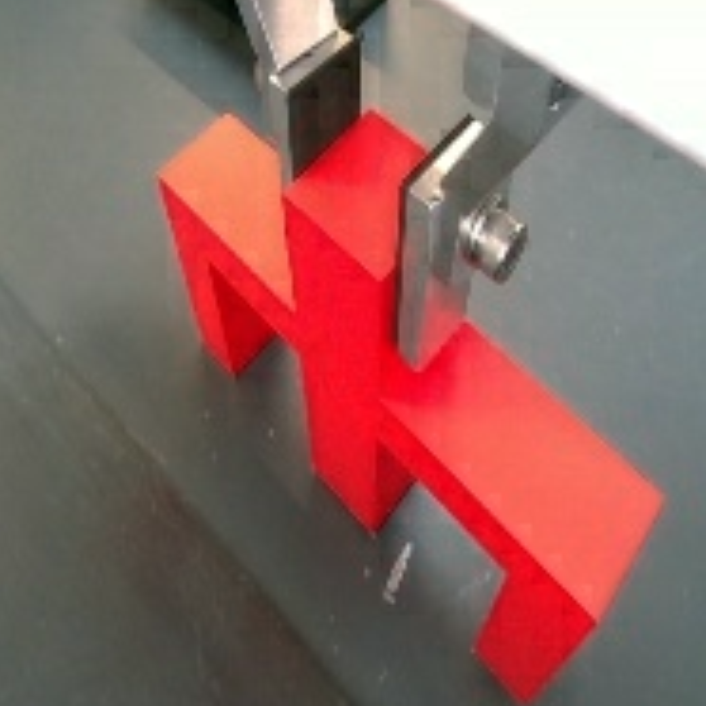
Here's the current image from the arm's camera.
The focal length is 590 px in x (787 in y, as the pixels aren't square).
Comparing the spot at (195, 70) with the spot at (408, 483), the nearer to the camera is the spot at (408, 483).
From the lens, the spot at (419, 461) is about 14.8 cm away.
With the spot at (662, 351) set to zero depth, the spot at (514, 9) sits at -16.9 cm.
